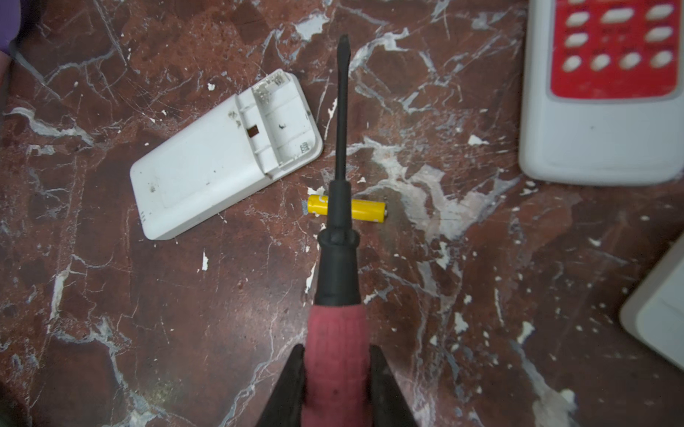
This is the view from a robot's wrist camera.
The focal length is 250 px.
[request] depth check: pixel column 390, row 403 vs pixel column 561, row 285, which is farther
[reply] pixel column 561, row 285
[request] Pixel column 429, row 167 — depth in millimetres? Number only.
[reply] 136
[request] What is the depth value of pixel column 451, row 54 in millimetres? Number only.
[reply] 138
